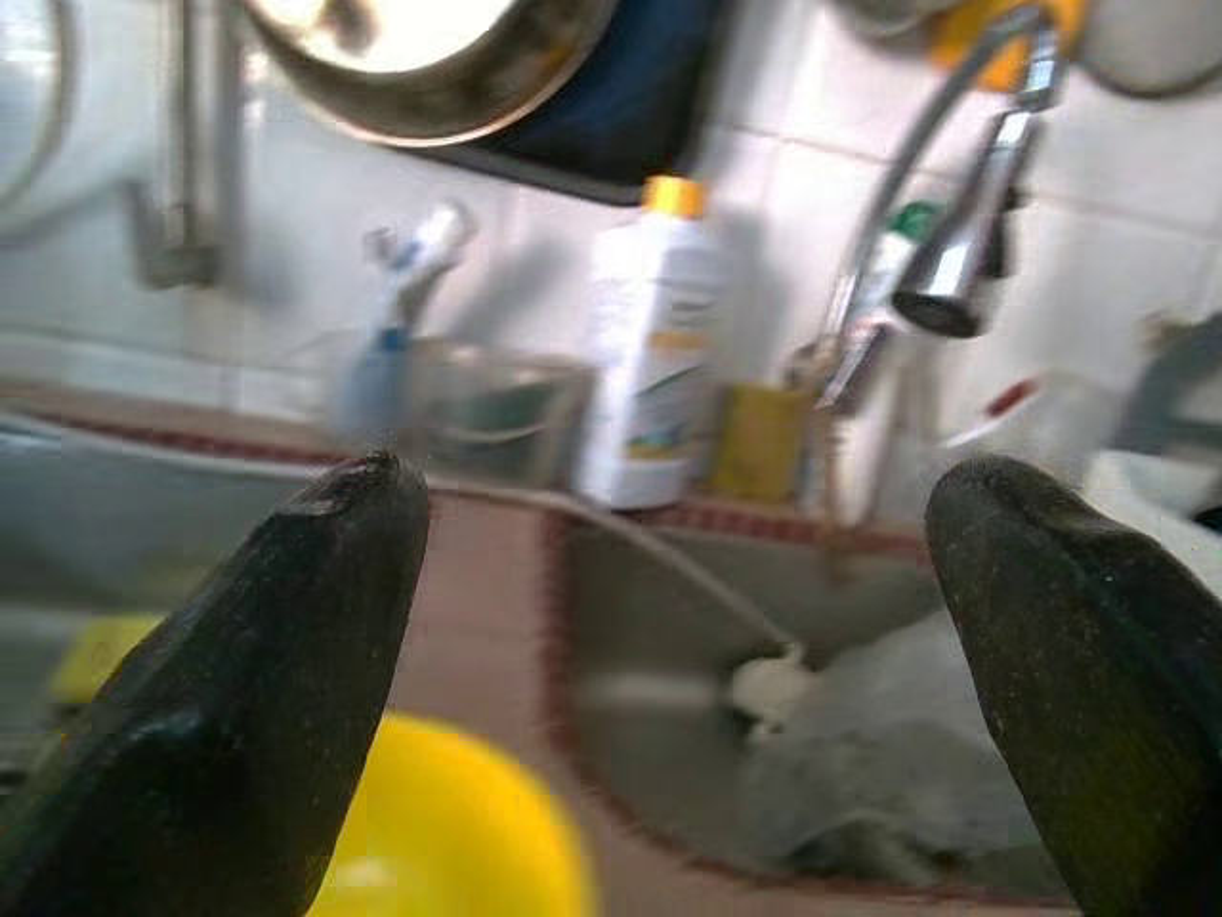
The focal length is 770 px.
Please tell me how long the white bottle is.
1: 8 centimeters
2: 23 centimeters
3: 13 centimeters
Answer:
2: 23 centimeters
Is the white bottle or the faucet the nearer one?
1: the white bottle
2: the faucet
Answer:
2: the faucet
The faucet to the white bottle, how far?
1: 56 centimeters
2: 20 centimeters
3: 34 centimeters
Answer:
2: 20 centimeters
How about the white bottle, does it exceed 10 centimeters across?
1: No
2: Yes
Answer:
1: No
